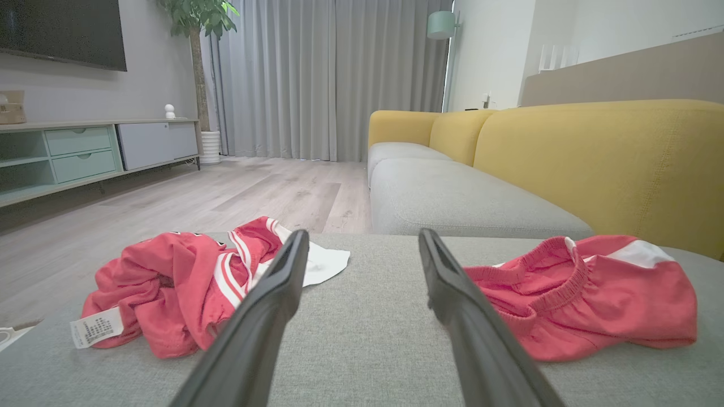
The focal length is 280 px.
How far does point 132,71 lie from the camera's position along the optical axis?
224.4cm

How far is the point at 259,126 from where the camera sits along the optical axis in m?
3.617

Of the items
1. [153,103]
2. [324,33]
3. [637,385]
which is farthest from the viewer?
[324,33]

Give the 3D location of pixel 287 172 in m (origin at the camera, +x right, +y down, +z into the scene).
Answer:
(-0.785, -0.456, 2.874)

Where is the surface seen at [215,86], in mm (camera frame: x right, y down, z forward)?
(-1862, -1648, 3452)

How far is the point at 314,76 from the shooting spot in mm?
3435

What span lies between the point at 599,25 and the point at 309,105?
9.547ft

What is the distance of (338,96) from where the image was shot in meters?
3.526

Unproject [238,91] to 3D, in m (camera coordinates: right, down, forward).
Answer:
(-1.584, -1.592, 3.487)

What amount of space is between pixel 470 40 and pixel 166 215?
9.784ft

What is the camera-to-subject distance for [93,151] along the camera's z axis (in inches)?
64.11

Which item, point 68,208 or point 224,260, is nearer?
point 224,260

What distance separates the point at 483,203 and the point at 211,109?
3.796 metres

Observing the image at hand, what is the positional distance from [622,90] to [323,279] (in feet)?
4.626

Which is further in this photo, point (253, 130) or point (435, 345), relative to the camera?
point (253, 130)

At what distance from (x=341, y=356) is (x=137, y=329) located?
0.637ft

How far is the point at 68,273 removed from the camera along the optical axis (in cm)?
97.9

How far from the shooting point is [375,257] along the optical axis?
0.409 meters

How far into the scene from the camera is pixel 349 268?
377mm

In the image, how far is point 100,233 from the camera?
4.283ft

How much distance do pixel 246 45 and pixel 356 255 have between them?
12.788ft

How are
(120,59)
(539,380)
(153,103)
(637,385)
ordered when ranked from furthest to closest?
1. (153,103)
2. (120,59)
3. (637,385)
4. (539,380)

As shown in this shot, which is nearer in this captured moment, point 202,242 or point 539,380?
point 539,380
